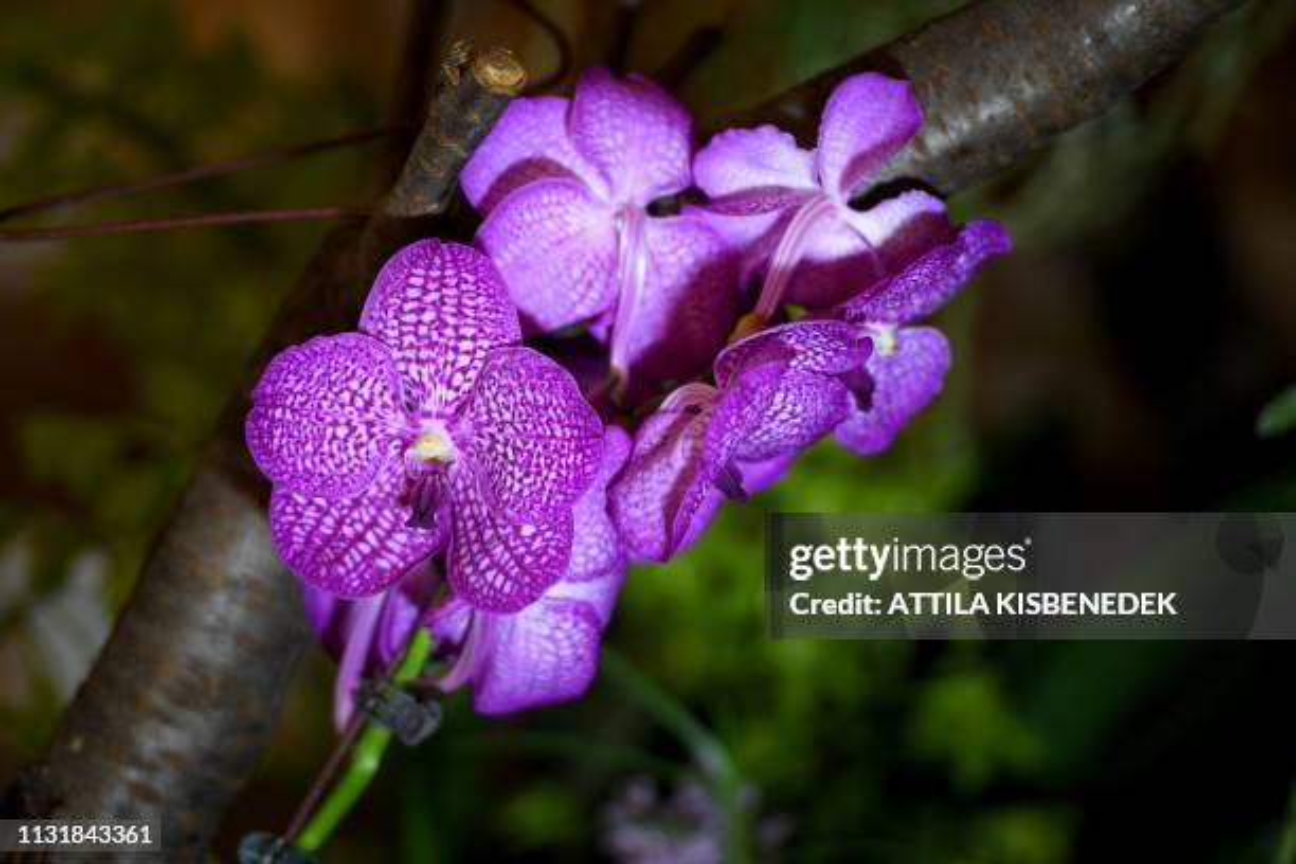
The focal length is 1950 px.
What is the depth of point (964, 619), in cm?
51.3
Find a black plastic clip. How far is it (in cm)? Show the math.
Location: (399, 710)
Edge pixels: (356, 689), (435, 729)
Apparent size = √((435 − 356)² + (729 − 689)²) = 89 px
True size ≈ 2.1 cm
Depth = focal length × true size / apparent size = 1950 × 2.1 / 89 = 46.0 cm
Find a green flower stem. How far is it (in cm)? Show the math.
Location: (363, 754)
Edge pixels: (312, 850), (430, 634)
Apparent size = √((430 − 312)² + (850 − 634)²) = 246 px
True size ≈ 6.1 cm
Depth = focal length × true size / apparent size = 1950 × 6.1 / 246 = 48.4 cm
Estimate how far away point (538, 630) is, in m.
0.453
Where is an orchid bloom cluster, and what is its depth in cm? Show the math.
Location: (617, 382)
Edge pixels: (306, 585), (915, 128)
Apparent size = √((915 − 306)² + (585 − 128)²) = 761 px
True size ≈ 17.1 cm
Depth = focal length × true size / apparent size = 1950 × 17.1 / 761 = 43.8 cm
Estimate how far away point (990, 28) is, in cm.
46.1
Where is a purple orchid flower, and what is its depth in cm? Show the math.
Location: (424, 439)
Edge pixels: (386, 265), (475, 604)
Apparent size = √((475 − 386)² + (604 − 265)²) = 350 px
True size ≈ 7.5 cm
Depth = focal length × true size / apparent size = 1950 × 7.5 / 350 = 41.8 cm
